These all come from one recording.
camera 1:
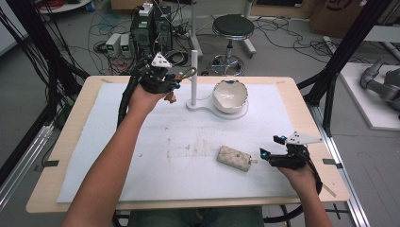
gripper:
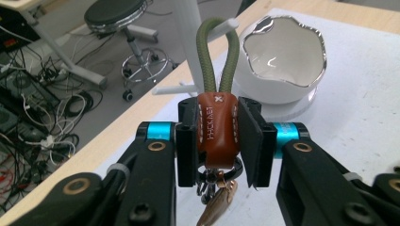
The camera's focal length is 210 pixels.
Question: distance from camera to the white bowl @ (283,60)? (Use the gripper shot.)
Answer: 12.1 inches.

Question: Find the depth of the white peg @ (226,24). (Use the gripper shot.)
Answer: 5.5 inches.

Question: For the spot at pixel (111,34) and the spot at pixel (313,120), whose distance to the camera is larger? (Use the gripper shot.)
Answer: The spot at pixel (111,34).

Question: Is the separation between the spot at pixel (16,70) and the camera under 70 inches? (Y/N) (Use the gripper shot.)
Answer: Y.

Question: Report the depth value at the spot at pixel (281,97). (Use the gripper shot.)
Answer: 11.1 inches.

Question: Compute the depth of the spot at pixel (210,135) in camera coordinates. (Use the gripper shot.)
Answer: 3.6 inches.

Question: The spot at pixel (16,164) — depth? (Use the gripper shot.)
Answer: 45.4 inches.

